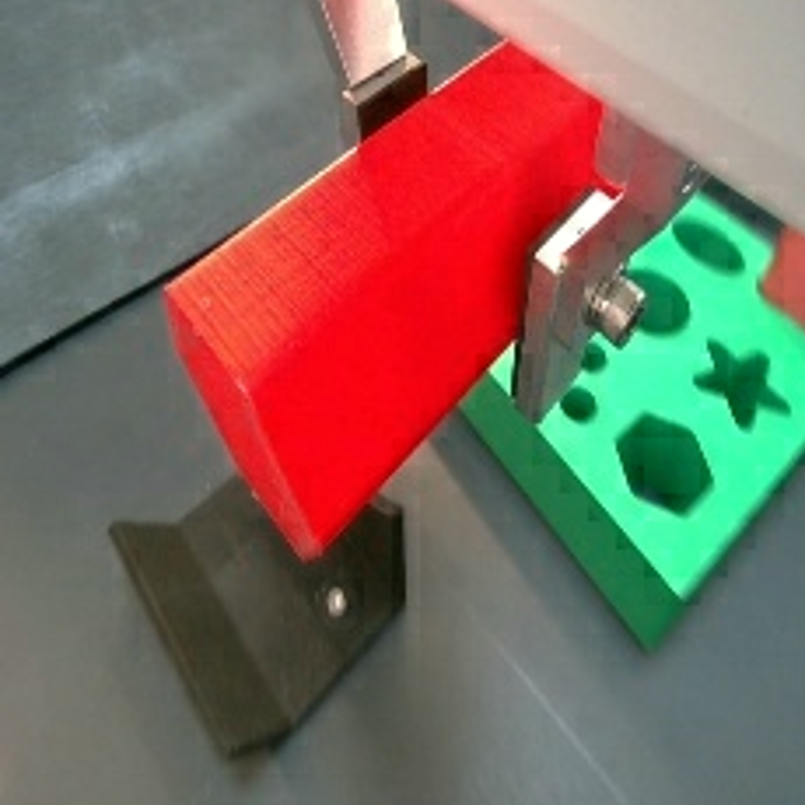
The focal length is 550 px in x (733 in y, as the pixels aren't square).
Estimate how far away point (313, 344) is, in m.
0.10
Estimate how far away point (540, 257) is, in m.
0.12
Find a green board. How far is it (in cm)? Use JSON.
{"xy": [663, 449], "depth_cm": 32.7}
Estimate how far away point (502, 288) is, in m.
0.14
